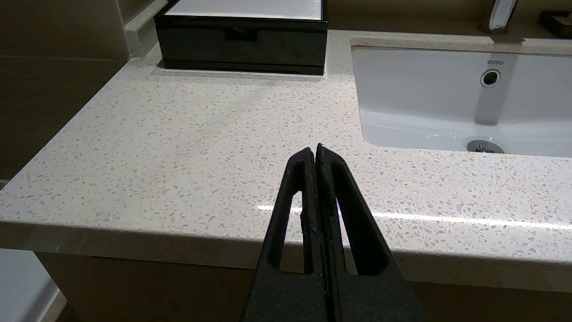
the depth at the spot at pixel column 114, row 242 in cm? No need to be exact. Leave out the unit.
29
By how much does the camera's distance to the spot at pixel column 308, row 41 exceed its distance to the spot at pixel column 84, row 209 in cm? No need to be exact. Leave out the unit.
17
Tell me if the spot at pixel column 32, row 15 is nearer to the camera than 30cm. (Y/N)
N
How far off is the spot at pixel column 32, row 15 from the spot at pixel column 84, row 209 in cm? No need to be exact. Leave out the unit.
37
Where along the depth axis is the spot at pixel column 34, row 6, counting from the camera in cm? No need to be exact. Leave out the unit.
50
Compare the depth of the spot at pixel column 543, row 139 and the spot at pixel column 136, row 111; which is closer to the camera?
spot at pixel column 136, row 111
